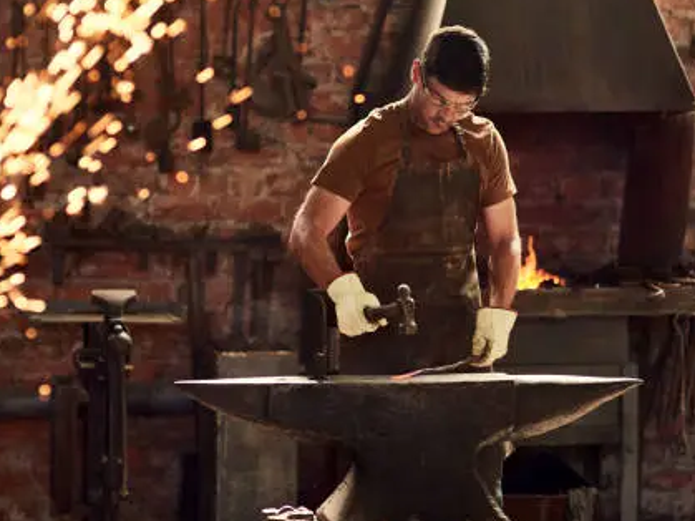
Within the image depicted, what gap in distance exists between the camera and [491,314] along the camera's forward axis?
688 cm

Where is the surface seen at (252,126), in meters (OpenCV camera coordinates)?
(-0.36, -0.51, 10.02)

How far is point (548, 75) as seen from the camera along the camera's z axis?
364 inches

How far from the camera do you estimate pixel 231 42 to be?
32.7ft

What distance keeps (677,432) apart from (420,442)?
4.20m

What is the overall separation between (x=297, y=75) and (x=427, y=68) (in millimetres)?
3541

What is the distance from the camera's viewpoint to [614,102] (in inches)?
365

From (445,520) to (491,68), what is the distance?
128 inches

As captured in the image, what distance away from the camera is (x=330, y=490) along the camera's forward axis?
32.1ft

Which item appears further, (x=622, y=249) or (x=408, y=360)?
(x=622, y=249)

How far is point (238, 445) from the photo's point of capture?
9205 millimetres

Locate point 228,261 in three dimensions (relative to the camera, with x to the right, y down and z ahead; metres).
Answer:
(-0.45, 0.00, 10.02)

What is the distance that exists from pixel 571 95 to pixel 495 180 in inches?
96.3

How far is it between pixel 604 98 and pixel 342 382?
11.0 ft

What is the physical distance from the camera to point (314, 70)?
10.0m

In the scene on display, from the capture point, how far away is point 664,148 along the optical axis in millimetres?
9666

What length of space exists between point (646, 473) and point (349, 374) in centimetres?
365

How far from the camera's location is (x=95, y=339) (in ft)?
28.9

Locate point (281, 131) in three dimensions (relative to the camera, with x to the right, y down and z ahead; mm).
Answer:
(-252, -488, 10017)

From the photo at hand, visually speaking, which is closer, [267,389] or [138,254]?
[267,389]

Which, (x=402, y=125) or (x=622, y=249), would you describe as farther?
(x=622, y=249)
